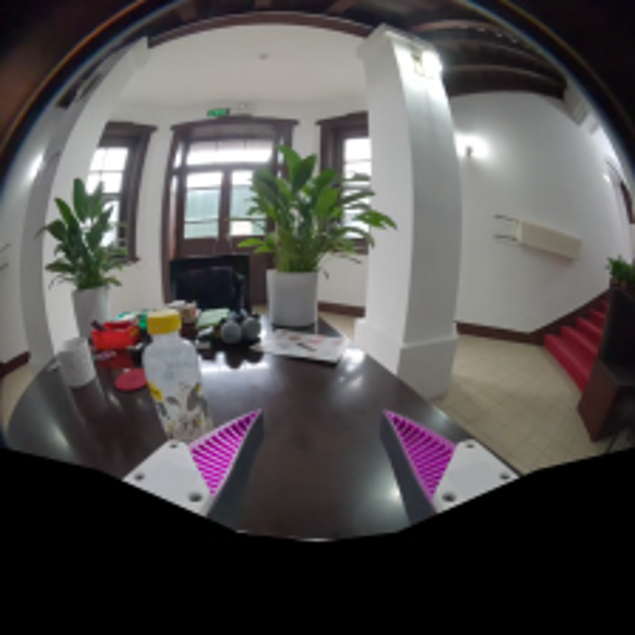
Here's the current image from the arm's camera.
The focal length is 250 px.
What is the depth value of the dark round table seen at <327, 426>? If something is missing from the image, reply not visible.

0.31 m.

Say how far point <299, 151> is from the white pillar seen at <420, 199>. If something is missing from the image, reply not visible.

Best guess: 2.71 m.

